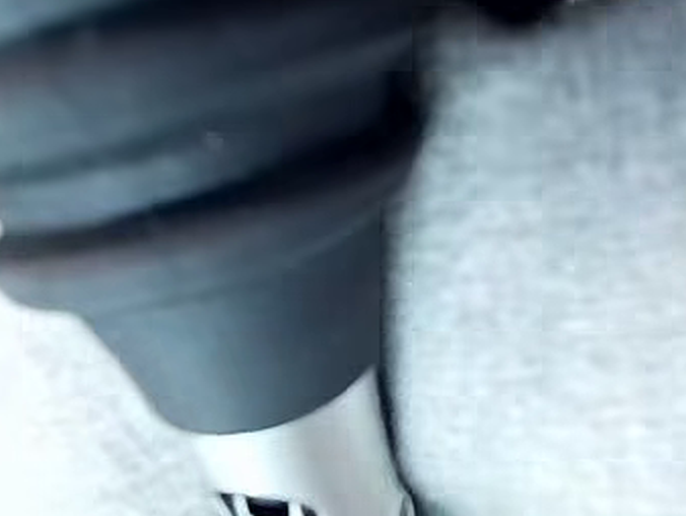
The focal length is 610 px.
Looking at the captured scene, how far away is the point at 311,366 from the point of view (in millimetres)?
84

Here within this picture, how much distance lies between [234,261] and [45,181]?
2.2 centimetres

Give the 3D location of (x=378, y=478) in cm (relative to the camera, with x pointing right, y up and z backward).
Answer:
(0.5, -3.4, -9.1)

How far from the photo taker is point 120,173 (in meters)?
0.072

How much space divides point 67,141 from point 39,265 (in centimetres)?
1.6

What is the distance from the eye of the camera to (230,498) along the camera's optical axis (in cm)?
8.7

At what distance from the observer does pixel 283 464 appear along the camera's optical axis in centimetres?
8.5

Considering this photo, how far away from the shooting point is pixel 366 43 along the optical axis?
0.076 meters

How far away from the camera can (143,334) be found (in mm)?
81

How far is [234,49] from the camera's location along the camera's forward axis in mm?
69

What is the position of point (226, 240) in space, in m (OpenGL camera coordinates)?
(-0.013, 0.002, -0.073)

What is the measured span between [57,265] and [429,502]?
0.210ft

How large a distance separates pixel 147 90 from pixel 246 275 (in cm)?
2.3

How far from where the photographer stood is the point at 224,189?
0.244 feet

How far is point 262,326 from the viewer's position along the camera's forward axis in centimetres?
8.1

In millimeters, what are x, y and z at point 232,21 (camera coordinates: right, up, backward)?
(-11, 25, -69)
